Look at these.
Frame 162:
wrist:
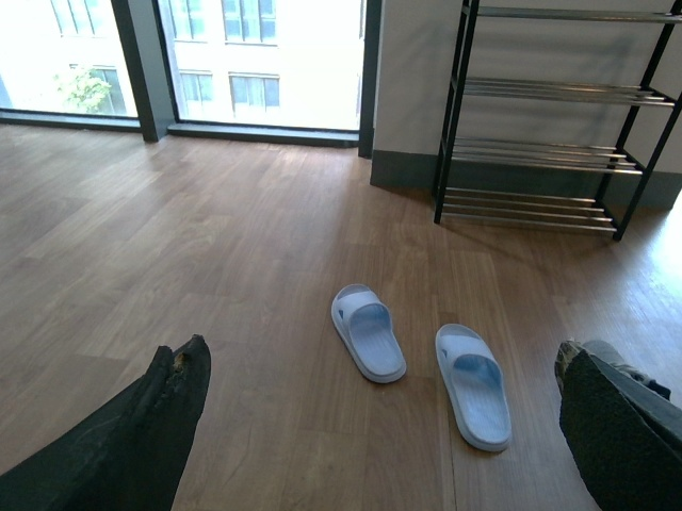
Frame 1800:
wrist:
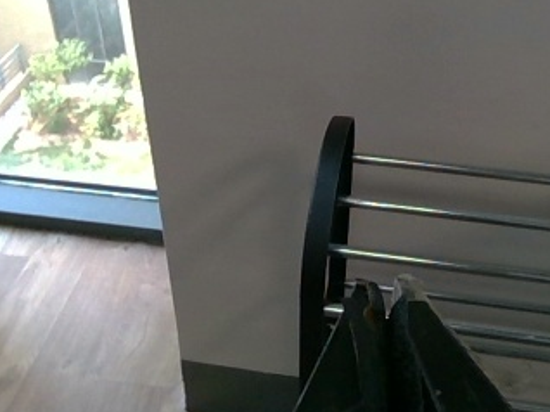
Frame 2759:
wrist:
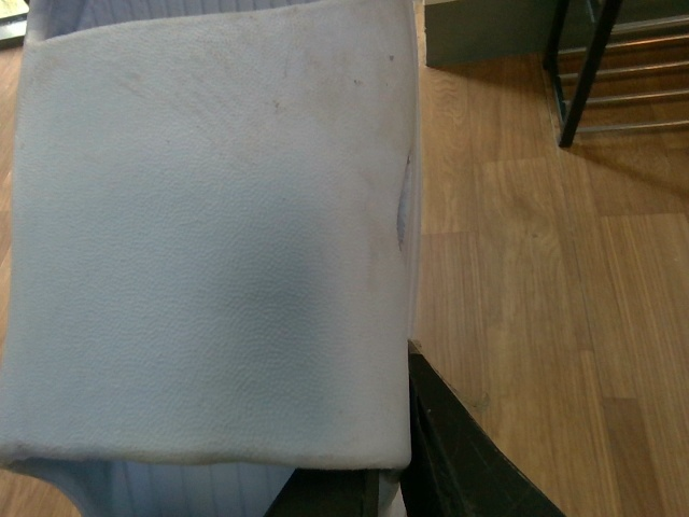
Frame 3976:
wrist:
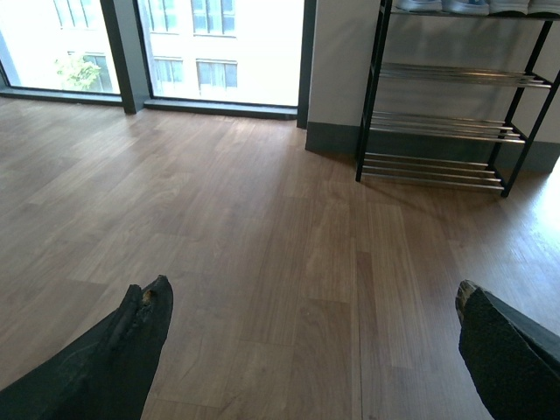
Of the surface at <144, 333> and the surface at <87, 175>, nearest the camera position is the surface at <144, 333>.
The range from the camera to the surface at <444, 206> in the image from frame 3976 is 41.6 in.
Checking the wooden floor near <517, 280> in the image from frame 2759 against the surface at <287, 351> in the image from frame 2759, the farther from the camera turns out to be the wooden floor near <517, 280> in the image from frame 2759.
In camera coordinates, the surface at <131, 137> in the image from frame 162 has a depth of 69.4 in.
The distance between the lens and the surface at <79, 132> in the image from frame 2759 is 2.8 in.
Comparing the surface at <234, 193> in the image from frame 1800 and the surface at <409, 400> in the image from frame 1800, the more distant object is the surface at <234, 193> in the image from frame 1800.
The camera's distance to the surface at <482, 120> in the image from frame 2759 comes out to 28.0 in.
